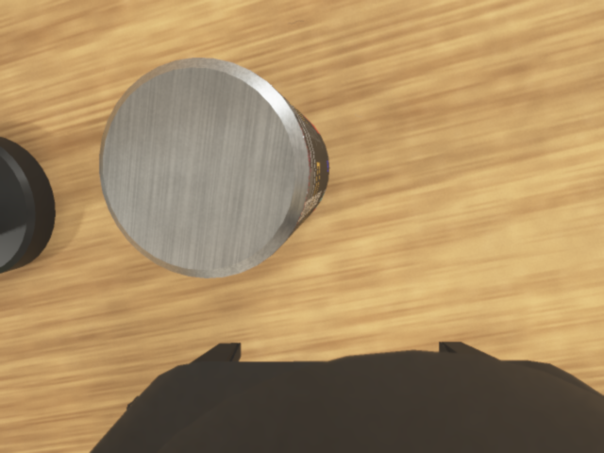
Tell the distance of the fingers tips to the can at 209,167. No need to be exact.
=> About 8cm
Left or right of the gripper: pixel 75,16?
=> Left
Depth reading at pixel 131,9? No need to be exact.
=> About 24cm
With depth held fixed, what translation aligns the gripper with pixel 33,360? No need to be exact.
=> Left: 20cm, down: 6cm
